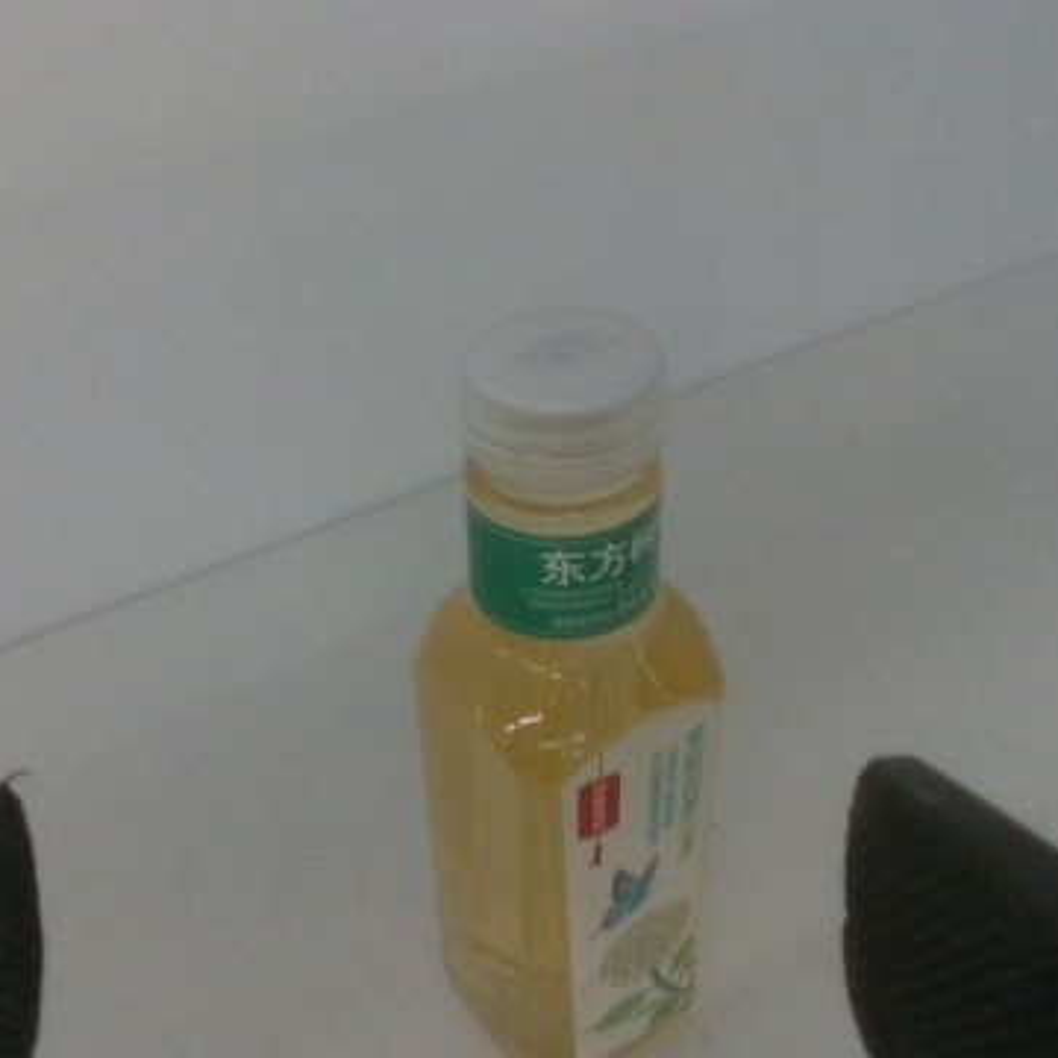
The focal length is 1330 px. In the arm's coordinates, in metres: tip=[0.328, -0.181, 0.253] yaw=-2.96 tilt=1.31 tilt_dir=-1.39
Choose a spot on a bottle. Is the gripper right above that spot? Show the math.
Bottle: pixel (568, 671)
Where the gripper would land: below the image
Gap right in the image ≈ 0.027 m
Gap up in the image ≈ 0.127 m
Image right, in the arm's axes = (cos(yaw), sin(yaw)) = (cos(-2.96), sin(-2.96)) = (-0.984, -0.181)
Image up, in the arm's axes = (-sin(yaw), cos(yaw)) = (0.181, -0.984)
Move = gap right × image right + gap up × image up = 0.027 × (-0.984, -0.181) + 0.127 × (0.181, -0.984) = (-0.004, -0.130) m
New position = tip + move = (0.328, -0.181) + (-0.004, -0.130) = (0.324, -0.311) m
Distance to move = √((-0.004)² + (-0.130)²) = 0.130 m
Lined up (within 0.02 m)? 0.130 ≥ 0.02, so no
